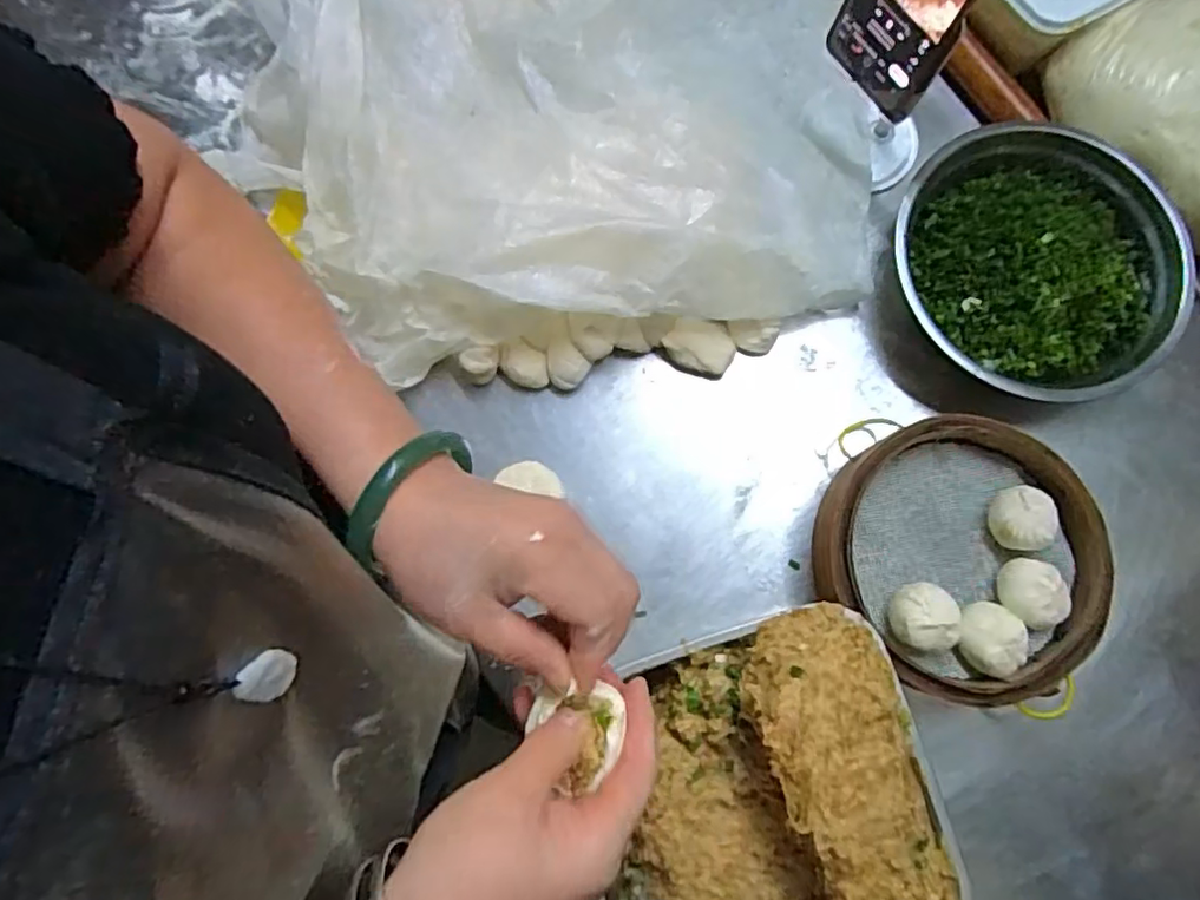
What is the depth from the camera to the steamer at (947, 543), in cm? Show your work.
Edge pixels: (810, 561), (1113, 561)
True size parallel to the image plane ≈ 20.5 cm
Size in pixels = 1113 − 810 = 303 px
Focal length ≈ 720 px
Distance from the camera = focal length × true size ÷ size in pixels = 720 × 20.5 ÷ 303 = 48.7 cm
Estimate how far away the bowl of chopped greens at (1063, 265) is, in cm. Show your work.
Edge pixels: (893, 265), (1195, 265)
True size parallel to the image plane ≈ 22.6 cm
Size in pixels = 1195 − 893 = 302 px
Distance from the camera = focal length × true size ÷ size in pixels = 720 × 22.6 ÷ 302 = 53.9 cm
